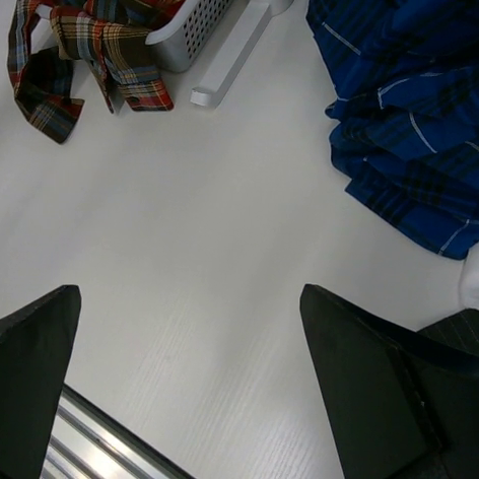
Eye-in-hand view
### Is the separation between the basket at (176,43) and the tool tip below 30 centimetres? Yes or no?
No

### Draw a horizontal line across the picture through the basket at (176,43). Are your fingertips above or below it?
Below

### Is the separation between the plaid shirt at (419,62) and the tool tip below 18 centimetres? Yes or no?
No

